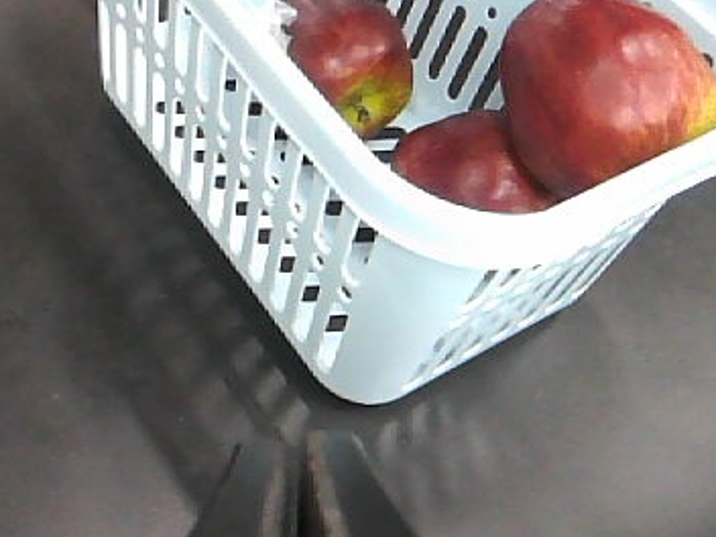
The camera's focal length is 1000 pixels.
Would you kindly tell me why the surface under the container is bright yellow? It's actually dark grey, not yellow.
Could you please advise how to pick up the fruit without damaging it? Grip it gently to avoid bruising.
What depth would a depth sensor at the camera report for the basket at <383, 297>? In this image, the depth of the basket at <383, 297> is roughly 35.8 centimeters.
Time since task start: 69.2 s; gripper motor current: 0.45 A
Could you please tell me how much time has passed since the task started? It has been 69.2 s since the task started.
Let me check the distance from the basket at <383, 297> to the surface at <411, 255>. In the real scene, the basket at <383, 297> and the surface at <411, 255> are separated by 3.6 centimeters, point to point.
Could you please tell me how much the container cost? Sorry, the photo can't show its price.
